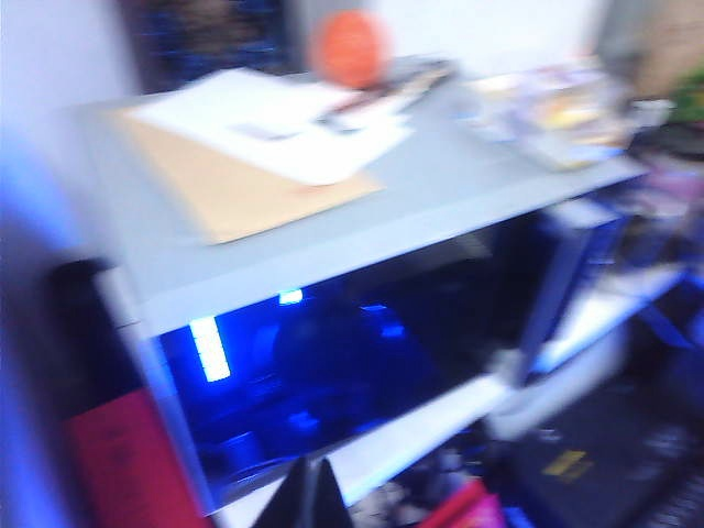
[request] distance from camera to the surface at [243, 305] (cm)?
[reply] 29.9 cm
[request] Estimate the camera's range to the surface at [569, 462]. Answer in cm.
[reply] 77.1 cm
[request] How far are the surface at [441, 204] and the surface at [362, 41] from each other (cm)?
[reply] 20.3 cm
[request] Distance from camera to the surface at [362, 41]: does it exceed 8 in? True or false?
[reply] true
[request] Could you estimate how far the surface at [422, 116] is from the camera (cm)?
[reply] 49.8 cm
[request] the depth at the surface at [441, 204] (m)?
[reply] 0.390 m
